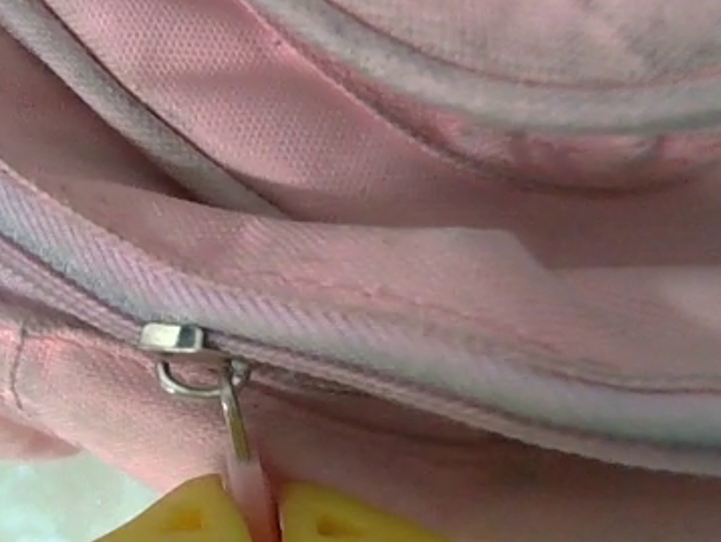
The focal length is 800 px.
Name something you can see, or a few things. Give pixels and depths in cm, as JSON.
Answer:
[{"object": "small metal slider", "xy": [190, 345], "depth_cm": 8.6}]

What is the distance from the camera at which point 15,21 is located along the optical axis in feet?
0.365

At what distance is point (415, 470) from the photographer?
9.6cm

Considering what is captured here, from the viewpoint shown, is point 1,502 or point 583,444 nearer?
point 583,444

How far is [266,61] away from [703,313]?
0.064 metres

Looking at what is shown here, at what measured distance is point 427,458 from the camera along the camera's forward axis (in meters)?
0.097

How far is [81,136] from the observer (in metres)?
0.109

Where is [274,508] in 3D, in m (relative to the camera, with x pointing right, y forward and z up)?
(-0.009, 0.085, -0.025)

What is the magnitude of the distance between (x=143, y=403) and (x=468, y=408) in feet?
0.129

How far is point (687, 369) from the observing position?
8.0 centimetres

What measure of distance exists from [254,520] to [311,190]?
0.044 meters

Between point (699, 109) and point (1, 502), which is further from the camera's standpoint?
point (1, 502)

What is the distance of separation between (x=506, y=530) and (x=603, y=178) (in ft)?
0.153

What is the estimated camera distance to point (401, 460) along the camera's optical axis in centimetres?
9.6

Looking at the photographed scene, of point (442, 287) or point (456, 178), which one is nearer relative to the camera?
point (442, 287)

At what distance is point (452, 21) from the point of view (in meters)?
0.103

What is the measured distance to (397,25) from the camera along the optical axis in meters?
0.103

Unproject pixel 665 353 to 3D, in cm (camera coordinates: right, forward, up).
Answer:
(2.9, 8.2, -0.8)
